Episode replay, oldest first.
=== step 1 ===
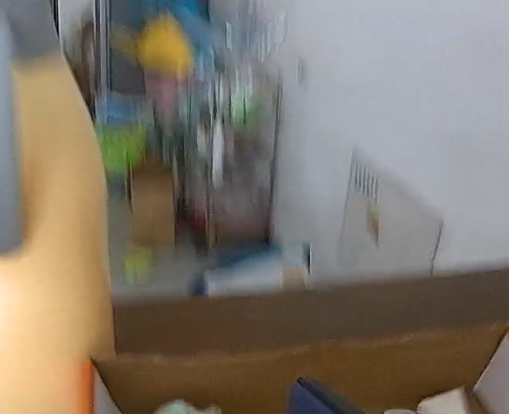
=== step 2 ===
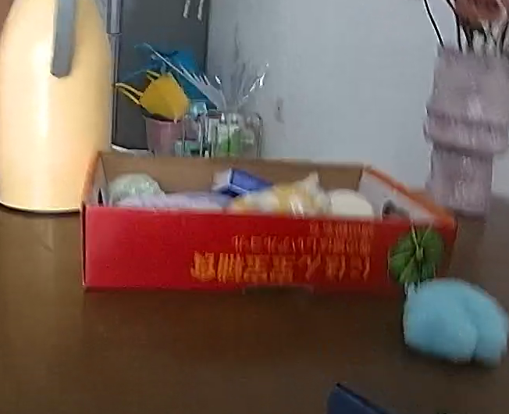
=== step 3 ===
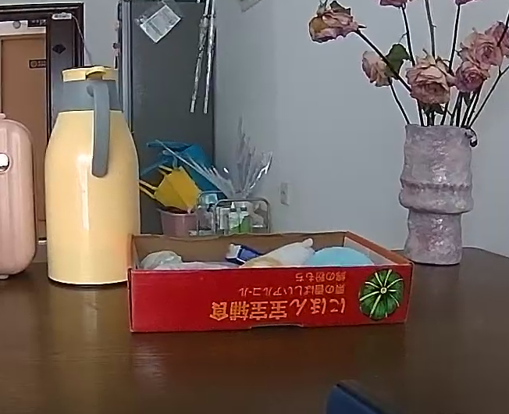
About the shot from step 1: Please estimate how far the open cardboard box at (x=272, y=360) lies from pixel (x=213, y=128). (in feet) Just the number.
5.7
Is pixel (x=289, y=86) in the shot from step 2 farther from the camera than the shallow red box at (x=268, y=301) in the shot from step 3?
yep
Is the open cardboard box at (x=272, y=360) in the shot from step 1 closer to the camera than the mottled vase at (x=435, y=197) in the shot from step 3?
yep
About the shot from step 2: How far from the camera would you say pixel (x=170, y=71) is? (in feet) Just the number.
9.4
